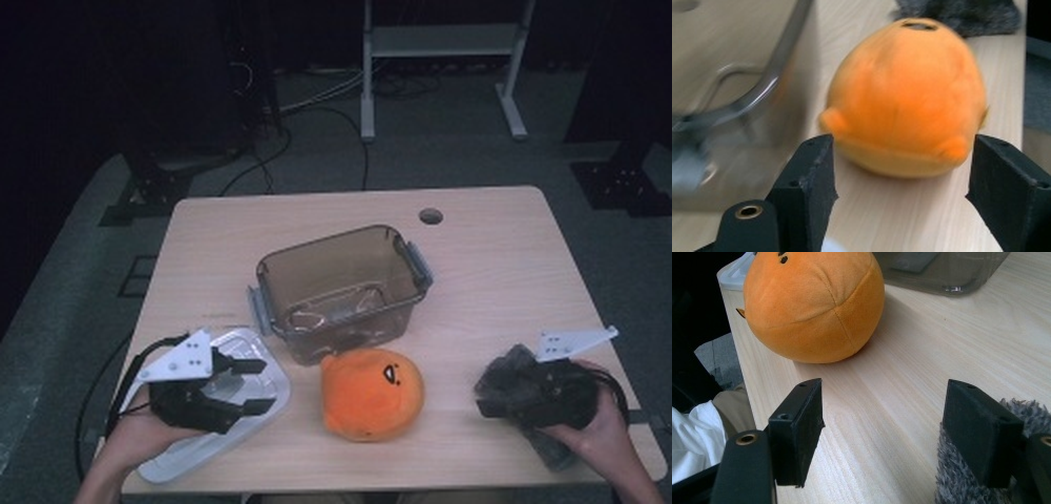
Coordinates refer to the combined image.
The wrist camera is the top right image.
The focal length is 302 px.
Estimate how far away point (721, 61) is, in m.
0.374
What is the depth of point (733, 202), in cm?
22.3
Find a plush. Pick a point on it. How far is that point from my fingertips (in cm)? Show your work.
Where the fingertips would meet: pixel (902, 157), depth ≈ 11.4 cm
Plush: pixel (904, 99), depth ≈ 19.9 cm
Ahead = object depth - fingertip depth = 19.9 - 11.4 = 8.5 cm
Right of the fingertips ≈ 0.9 cm
Down from the fingertips ≈ -3.3 cm
Total distance = sqrt(ahead^2 + right^2 + down^2) = sqrt(8.5^2 + 0.9^2 + (-3.3)^2) = 9.2 cm
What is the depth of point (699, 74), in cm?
35.8
